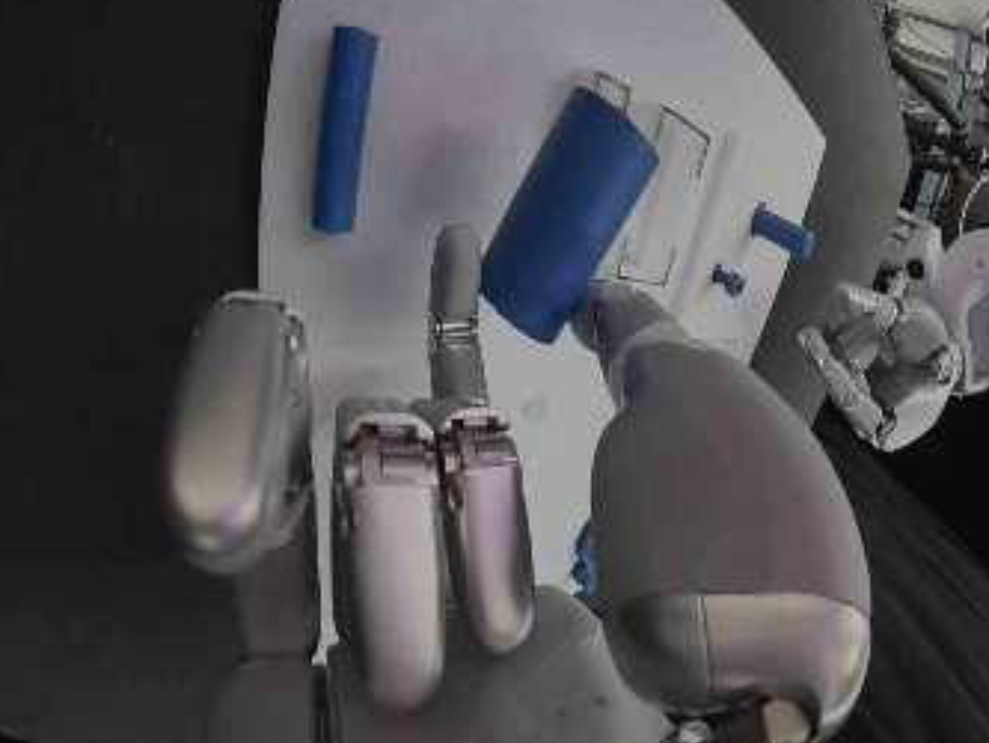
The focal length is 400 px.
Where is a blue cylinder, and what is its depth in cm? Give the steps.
Location: (354, 49)
Edge pixels: (329, 229), (355, 29)
Size in pixels = √((355 − 329)² + (229 − 29)²) = 202 px
Actual size ≈ 4.9 cm
Distance = focal length × actual size ÷ size in pixels = 400 × 4.9 ÷ 202 = 9.7 cm
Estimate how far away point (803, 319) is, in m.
0.407
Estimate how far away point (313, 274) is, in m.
0.126
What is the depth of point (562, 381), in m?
0.216
